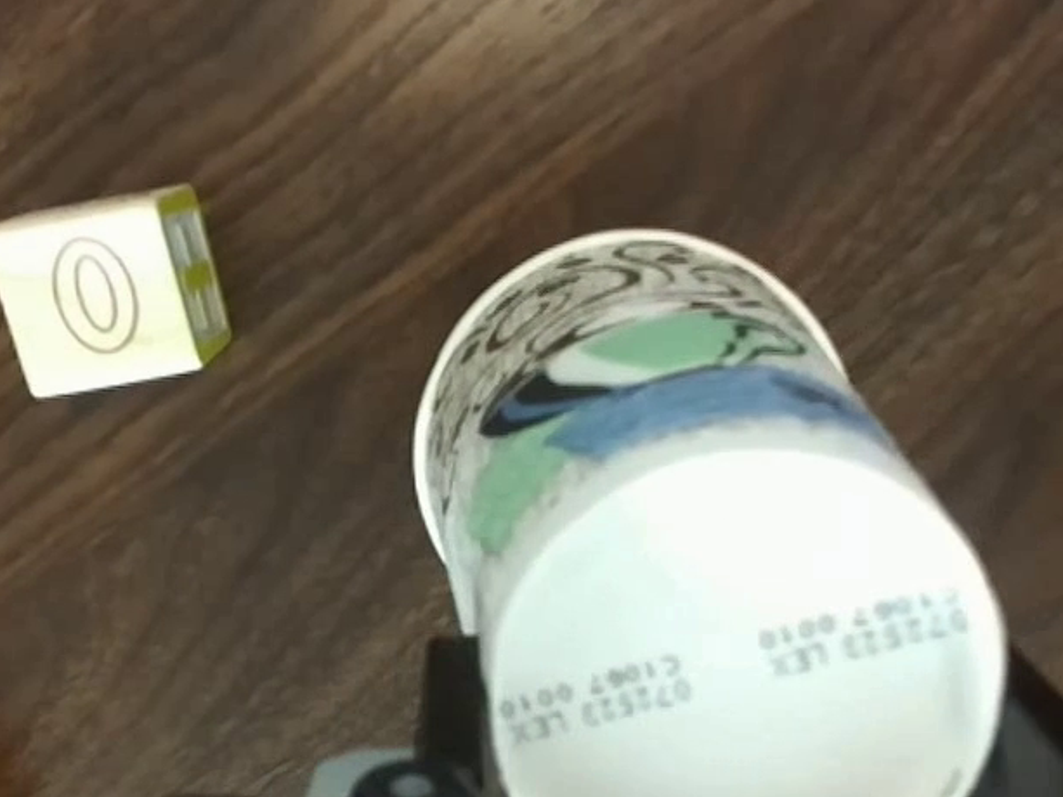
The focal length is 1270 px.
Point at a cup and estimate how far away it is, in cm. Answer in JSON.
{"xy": [723, 595], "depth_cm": 14.7}
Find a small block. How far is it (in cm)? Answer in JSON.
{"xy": [106, 274], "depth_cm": 21.3}
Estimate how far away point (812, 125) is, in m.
0.23
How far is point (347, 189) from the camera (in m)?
0.24
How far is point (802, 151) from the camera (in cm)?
23.6
